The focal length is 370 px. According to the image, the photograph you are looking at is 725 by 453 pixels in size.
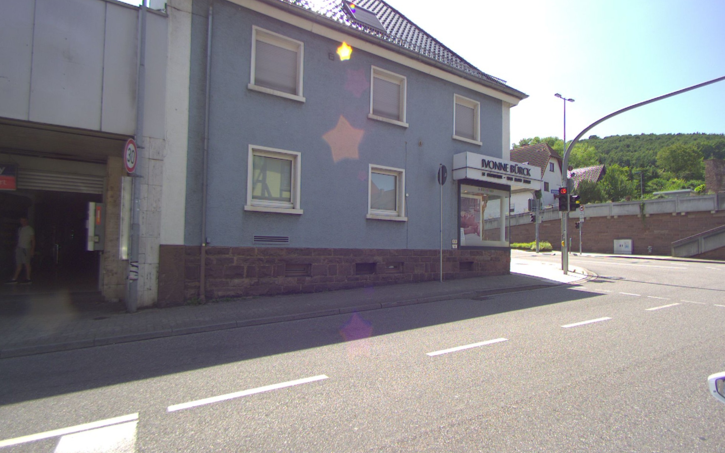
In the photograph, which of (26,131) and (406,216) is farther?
(406,216)

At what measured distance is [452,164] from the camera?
12.2 meters

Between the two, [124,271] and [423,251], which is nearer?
[124,271]

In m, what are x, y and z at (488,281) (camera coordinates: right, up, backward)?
(3.72, -1.57, -10.96)

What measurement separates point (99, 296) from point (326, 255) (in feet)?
16.6

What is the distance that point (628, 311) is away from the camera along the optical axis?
729cm

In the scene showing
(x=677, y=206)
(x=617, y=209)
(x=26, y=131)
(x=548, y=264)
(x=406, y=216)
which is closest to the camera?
(x=26, y=131)

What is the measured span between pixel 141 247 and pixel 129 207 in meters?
0.77

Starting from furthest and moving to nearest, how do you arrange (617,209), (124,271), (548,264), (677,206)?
(617,209) → (677,206) → (548,264) → (124,271)

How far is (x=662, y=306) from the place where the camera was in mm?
7768

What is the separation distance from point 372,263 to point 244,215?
3779 mm

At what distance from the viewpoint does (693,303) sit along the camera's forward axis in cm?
801

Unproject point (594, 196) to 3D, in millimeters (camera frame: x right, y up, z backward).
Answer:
(28216, 3550, -45123)

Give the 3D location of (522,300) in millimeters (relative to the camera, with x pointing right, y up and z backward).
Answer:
(3687, -1640, -8586)

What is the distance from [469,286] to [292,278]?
4.64 metres

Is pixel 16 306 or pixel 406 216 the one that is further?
pixel 406 216

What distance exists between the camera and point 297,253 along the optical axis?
9184mm

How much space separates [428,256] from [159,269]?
7.31m

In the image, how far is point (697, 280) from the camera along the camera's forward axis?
1214cm

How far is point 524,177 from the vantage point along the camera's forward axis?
1342 centimetres

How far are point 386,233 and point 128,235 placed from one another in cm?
629

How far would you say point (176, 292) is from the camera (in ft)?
25.1

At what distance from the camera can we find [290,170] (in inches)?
368
